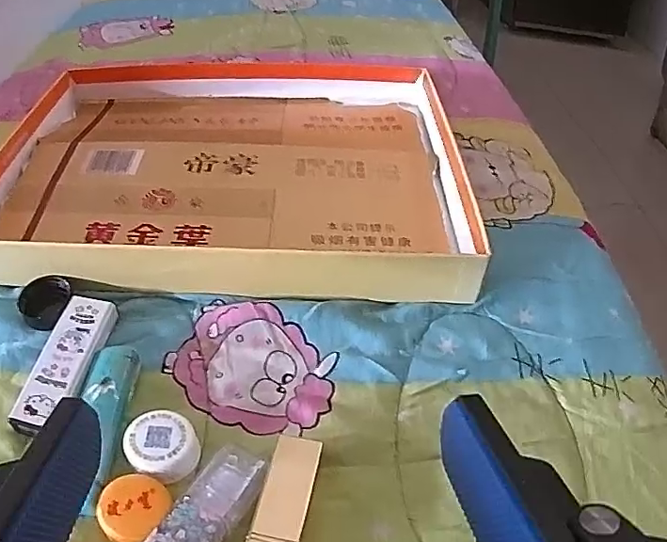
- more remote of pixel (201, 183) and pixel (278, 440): Pixel (201, 183).
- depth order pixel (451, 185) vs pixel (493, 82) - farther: Pixel (493, 82).
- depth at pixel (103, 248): 26.3 cm.
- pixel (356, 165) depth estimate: 37.2 cm.
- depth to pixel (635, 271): 110.4 cm.
